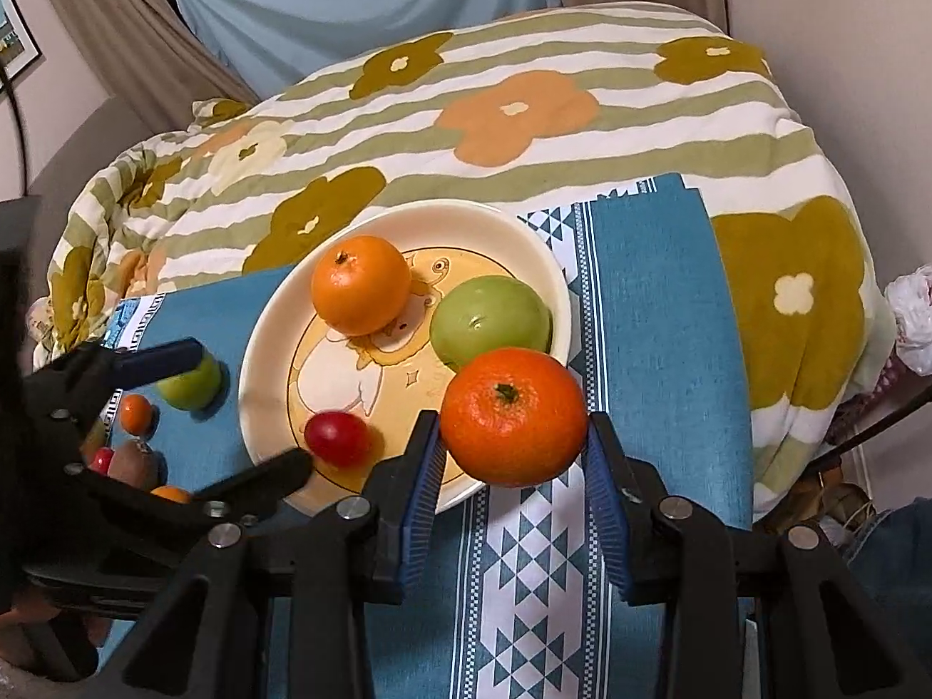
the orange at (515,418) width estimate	37 millimeters.
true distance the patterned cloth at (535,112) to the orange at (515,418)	700 millimeters.
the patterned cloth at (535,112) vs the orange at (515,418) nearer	The orange.
